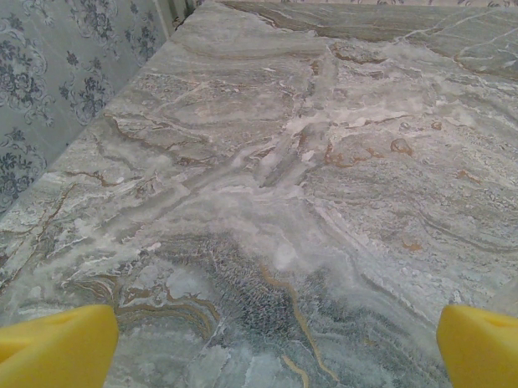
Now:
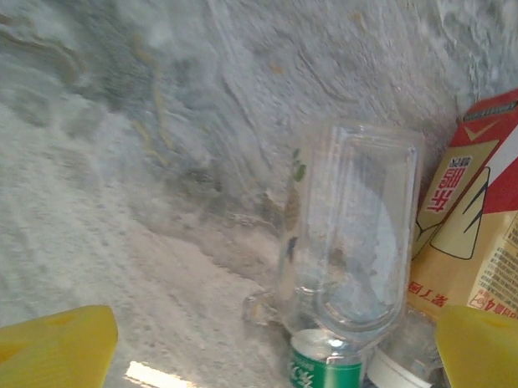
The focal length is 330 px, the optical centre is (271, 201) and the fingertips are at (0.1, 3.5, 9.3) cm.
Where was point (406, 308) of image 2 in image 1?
out of view
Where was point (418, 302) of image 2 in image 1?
out of view
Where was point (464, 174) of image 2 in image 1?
out of view
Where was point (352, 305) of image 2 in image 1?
out of view
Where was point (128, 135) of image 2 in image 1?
[280, 378]
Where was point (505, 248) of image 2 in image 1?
out of view
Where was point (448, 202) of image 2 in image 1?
out of view
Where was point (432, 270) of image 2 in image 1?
out of view
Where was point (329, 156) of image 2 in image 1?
out of view
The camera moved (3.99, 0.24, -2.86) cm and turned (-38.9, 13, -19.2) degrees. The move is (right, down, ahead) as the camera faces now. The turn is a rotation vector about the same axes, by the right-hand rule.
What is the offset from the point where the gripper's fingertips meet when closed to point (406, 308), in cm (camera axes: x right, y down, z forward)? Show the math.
Match in image 1: out of view, so can't triangulate
Estimated depth ≈ 17.0 cm
Right of the camera = (x − centre x) × depth / focal length = (406 − 271) × 17.0 / 330 = 7.0 cm
Down from the camera = (y − centre y) × depth / focal length = (308 − 201) × 17.0 / 330 = 5.5 cm
Offset = (right, down, depth) − fingertips = (7.0, 5.5, 17.0) − (0.1, 3.5, 9.3) = (6.9, 2.0, 7.7) cm
Between the fingers? no
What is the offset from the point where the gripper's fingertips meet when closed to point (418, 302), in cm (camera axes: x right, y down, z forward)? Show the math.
Match in image 1: out of view, so can't triangulate
Estimated depth ≈ 16.5 cm
Right of the camera ≈ 7.5 cm
Down from the camera ≈ 5.1 cm
Offset = (right, down, depth) − fingertips = (7.5, 5.1, 16.5) − (0.1, 3.5, 9.3) = (7.4, 1.6, 7.2) cm
Between the fingers? no
